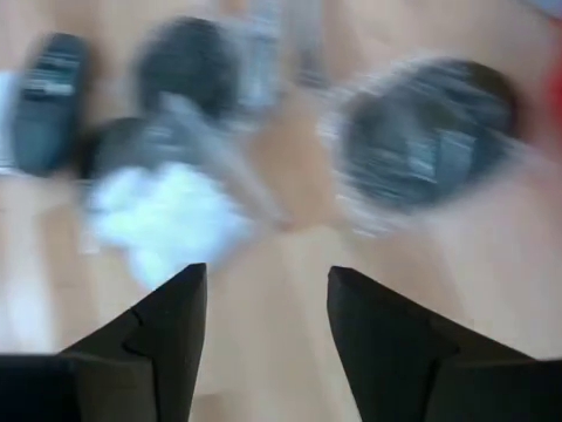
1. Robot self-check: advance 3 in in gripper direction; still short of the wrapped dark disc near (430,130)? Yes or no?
Yes
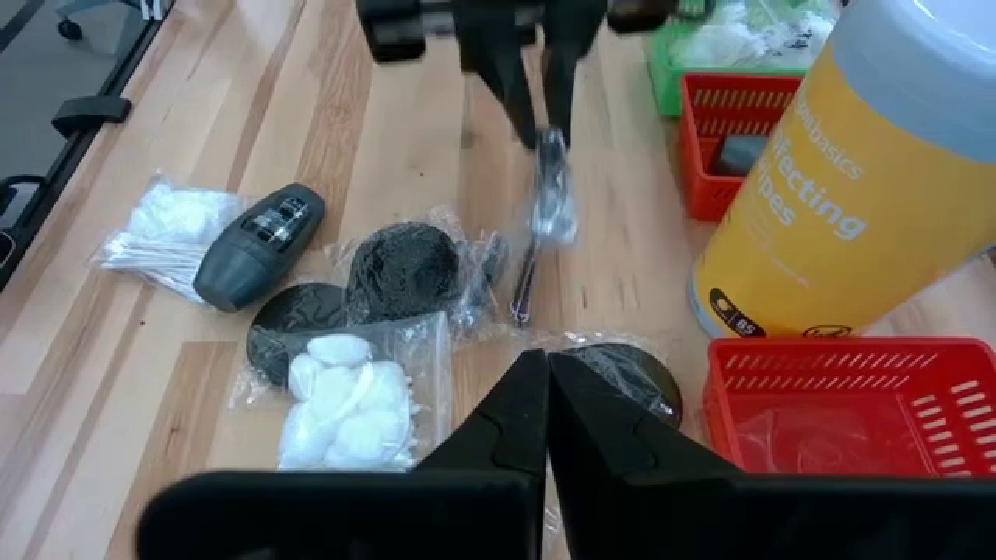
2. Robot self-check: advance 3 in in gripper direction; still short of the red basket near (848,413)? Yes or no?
Yes
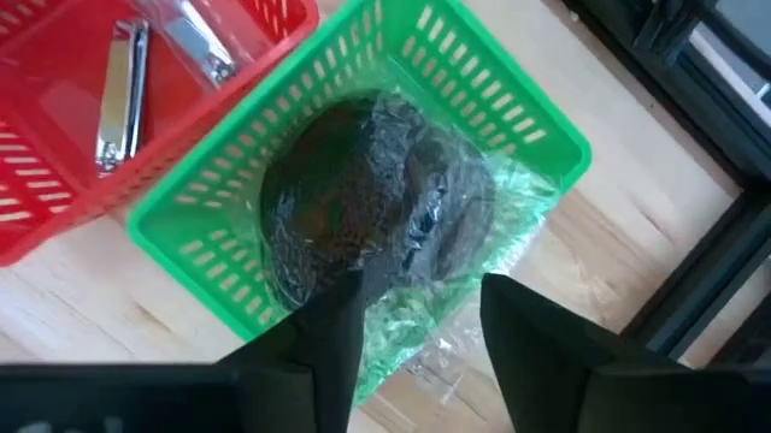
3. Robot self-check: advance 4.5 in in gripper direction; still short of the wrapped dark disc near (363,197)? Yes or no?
No
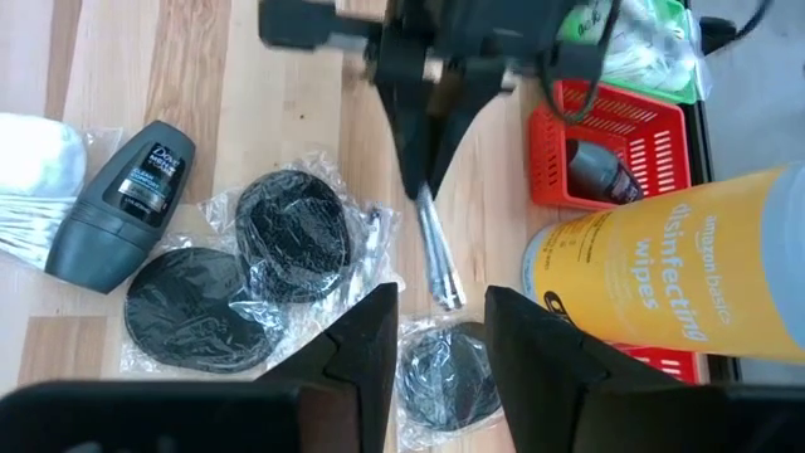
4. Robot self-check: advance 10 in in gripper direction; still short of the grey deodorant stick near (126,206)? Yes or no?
No
